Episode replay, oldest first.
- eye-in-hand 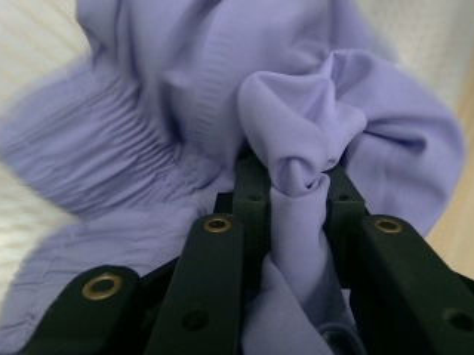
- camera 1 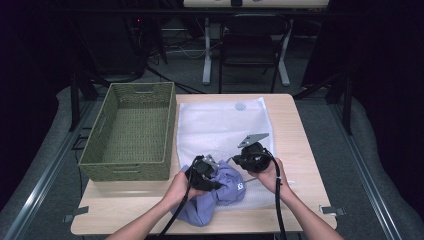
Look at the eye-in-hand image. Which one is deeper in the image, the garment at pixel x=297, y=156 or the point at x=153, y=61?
the point at x=153, y=61
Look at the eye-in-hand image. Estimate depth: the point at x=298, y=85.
9.4 cm
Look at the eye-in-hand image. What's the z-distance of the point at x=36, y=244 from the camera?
11.4 cm
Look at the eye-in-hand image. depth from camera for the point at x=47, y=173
11.3 cm
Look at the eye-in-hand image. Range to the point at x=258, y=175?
9.5 cm
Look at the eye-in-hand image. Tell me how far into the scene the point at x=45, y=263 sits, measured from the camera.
10.7 cm
